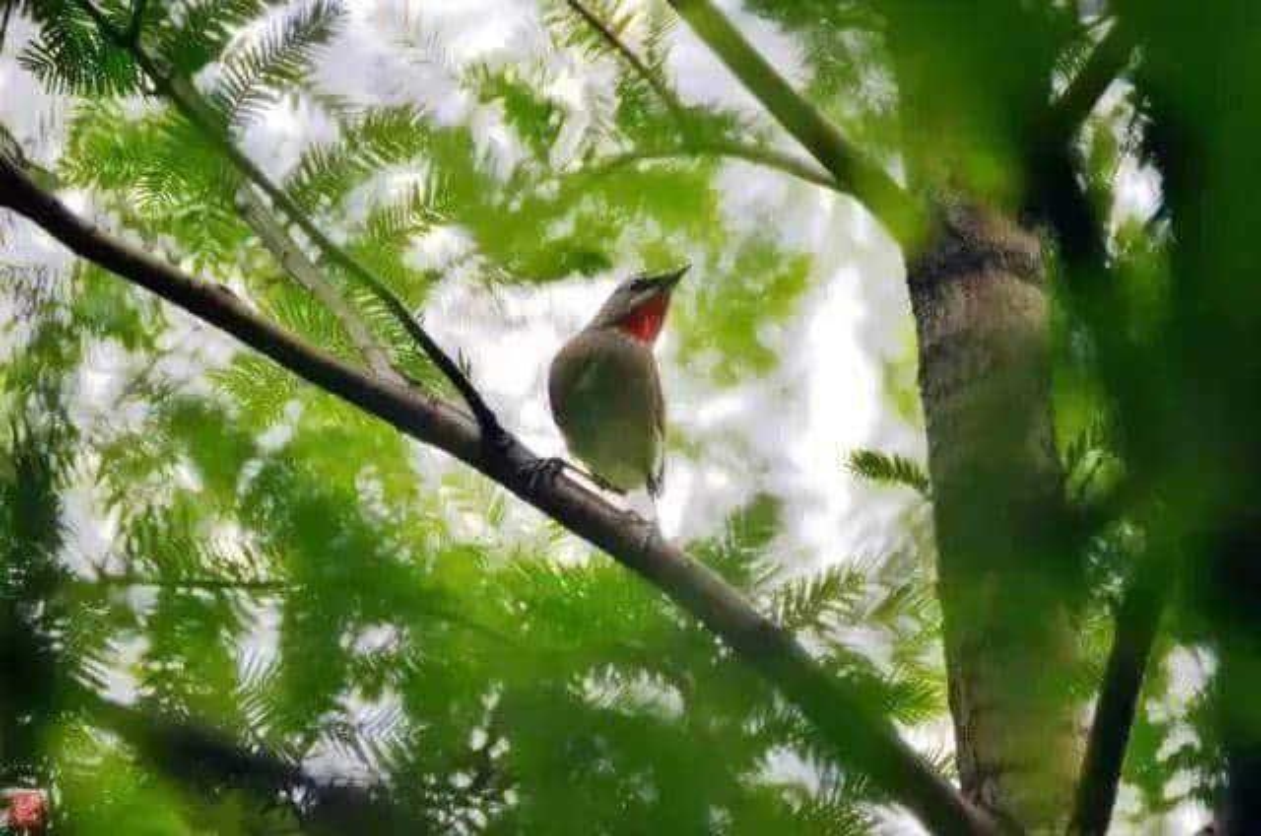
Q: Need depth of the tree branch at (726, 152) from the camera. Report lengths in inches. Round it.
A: The depth is 51 in.
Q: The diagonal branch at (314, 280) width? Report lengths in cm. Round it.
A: Looks like 1 cm.
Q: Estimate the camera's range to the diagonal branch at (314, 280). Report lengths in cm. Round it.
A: Its depth is about 114 cm.
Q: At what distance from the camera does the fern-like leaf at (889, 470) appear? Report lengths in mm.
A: It's about 1176 mm away.
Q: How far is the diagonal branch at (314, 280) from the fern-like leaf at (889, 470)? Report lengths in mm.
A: roughly 316 mm
